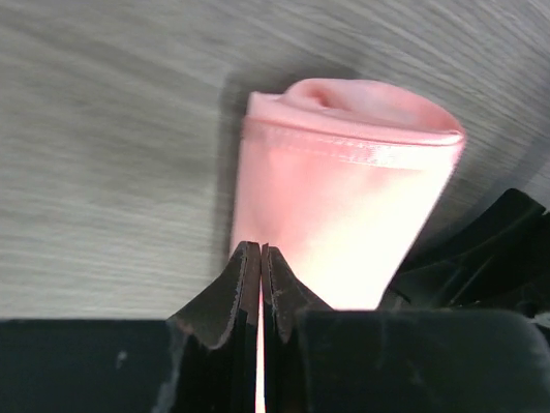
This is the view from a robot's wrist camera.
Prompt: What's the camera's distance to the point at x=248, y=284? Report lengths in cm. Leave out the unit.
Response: 10.7

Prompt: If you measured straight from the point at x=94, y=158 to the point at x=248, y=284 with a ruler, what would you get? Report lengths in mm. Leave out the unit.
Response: 83

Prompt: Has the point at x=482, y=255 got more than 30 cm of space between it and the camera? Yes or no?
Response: no

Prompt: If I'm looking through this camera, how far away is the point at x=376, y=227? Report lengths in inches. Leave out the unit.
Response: 7.0

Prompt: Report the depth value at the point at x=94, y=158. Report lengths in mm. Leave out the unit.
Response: 150

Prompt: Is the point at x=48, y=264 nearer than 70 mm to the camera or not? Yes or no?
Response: no

